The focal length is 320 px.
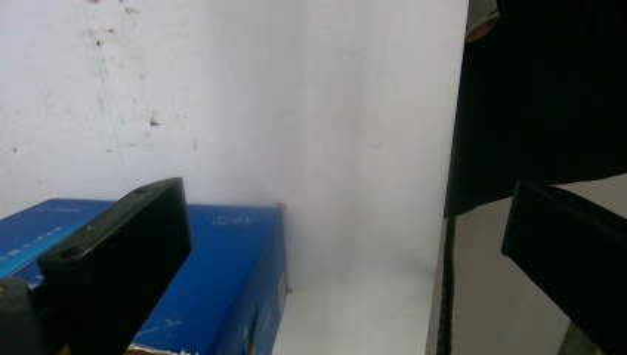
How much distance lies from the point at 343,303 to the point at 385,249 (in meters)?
0.078

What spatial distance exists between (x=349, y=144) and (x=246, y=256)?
0.123m

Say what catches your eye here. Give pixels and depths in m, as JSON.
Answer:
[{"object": "blue box", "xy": [229, 272], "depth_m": 0.207}]

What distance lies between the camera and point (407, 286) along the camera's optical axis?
0.314 m

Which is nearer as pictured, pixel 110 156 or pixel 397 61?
pixel 397 61

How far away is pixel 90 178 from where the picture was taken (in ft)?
1.027

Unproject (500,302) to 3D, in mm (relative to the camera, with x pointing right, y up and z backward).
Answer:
(629, -420, -1073)

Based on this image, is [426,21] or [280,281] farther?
[280,281]

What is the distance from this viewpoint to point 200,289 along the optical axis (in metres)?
0.191

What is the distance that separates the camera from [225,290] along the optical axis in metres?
0.191

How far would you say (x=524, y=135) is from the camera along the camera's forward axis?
1.135ft

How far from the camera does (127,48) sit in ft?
0.869

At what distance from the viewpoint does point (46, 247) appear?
0.762ft

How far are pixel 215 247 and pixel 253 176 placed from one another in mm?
80

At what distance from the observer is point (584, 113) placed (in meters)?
0.332

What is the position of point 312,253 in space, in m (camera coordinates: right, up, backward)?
(-0.001, -0.074, -0.314)

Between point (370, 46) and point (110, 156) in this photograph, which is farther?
point (110, 156)

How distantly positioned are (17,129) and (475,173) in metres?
0.474
